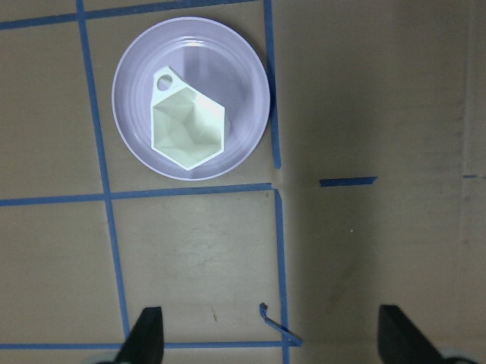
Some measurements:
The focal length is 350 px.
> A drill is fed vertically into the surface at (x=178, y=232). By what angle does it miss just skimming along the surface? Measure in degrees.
90
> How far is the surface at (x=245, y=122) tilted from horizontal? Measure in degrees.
18
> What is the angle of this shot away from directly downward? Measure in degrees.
13
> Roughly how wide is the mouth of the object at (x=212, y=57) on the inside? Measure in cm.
19.2
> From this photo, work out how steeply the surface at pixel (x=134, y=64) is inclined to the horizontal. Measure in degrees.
33
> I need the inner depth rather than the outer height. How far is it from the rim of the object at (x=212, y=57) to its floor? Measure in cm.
2.1
